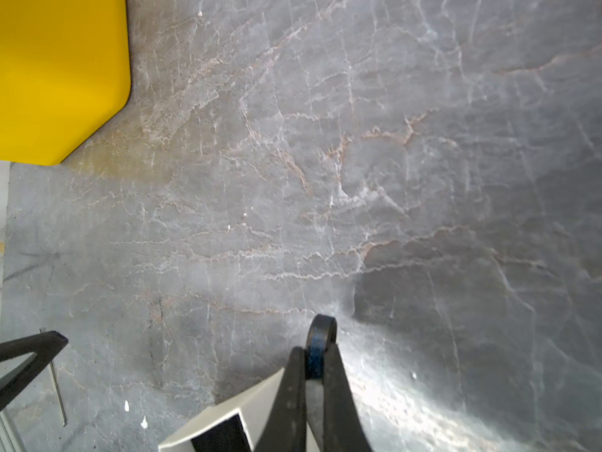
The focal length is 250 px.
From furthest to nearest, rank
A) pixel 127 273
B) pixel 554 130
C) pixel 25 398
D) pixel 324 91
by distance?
pixel 25 398 > pixel 127 273 > pixel 324 91 > pixel 554 130

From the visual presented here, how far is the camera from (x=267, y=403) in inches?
4.56

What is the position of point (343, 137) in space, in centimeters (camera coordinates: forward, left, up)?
(12.1, -2.0, 4.0)

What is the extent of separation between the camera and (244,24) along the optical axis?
156mm

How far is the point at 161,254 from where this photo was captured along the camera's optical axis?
0.670 ft

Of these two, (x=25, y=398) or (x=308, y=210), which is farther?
(x=25, y=398)

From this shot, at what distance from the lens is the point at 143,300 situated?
0.714 feet

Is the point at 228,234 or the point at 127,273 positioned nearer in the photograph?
the point at 228,234

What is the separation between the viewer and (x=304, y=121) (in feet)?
0.43

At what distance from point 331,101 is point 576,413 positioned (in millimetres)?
141

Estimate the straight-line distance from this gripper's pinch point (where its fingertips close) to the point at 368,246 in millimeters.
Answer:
51

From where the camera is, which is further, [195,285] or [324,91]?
[195,285]

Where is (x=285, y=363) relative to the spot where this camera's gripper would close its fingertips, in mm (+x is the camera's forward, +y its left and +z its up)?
(43, 12, -21)

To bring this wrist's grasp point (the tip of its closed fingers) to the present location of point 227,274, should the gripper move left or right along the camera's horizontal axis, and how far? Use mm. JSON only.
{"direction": "left", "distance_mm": 50}

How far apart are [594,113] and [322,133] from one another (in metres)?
0.10

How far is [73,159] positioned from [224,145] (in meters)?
0.26

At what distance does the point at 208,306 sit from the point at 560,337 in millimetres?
173

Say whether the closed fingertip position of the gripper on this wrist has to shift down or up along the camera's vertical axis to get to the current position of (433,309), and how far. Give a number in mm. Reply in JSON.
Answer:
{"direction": "up", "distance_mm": 18}

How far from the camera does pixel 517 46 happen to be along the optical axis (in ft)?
0.28

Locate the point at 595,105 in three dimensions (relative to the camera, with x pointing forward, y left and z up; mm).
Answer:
(75, -92, 35)

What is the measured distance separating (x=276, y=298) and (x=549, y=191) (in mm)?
123

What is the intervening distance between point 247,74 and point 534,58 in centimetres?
13.7

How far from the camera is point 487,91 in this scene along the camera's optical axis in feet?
0.30

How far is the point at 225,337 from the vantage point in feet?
0.54

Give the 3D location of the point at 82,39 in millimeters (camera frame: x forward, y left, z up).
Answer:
(200, 170, 135)

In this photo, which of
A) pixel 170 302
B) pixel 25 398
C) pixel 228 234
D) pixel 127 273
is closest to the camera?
pixel 228 234

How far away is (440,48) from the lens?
0.10 metres
